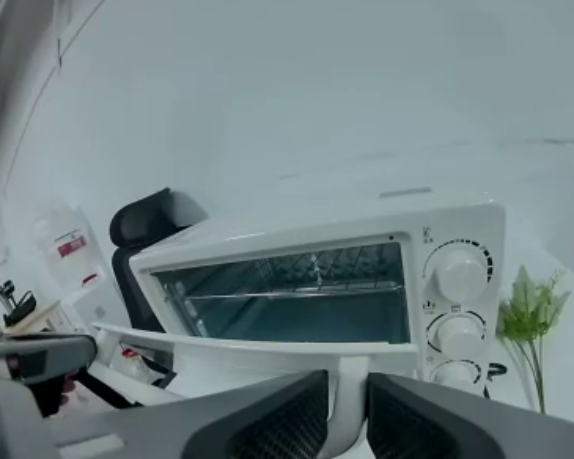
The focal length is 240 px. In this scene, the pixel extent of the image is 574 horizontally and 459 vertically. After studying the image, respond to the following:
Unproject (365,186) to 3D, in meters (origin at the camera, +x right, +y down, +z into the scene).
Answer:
(0.202, -0.118, 0.601)

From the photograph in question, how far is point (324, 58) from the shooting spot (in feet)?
1.80

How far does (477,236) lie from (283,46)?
0.69 metres

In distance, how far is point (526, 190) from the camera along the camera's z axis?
41.4 cm

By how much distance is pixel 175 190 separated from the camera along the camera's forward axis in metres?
0.88

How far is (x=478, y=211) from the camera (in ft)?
0.41

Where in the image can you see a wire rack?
[309, 277]

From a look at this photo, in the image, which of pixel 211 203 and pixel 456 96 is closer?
pixel 456 96

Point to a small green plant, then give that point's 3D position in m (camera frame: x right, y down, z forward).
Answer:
(532, 308), at (0.341, 0.108, 0.210)

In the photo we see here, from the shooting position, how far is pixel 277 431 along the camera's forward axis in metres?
0.07

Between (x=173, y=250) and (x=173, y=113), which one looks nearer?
(x=173, y=250)

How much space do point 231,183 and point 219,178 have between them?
50 mm

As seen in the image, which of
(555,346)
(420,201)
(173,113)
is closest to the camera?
(420,201)

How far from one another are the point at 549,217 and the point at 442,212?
2.092 feet

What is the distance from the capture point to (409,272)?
161 millimetres

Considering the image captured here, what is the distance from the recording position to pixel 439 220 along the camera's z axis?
138 millimetres

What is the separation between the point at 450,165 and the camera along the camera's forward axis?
49.3 centimetres

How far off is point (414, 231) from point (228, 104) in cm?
71.2

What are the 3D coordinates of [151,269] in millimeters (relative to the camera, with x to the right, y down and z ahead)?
(-176, 48, 301)
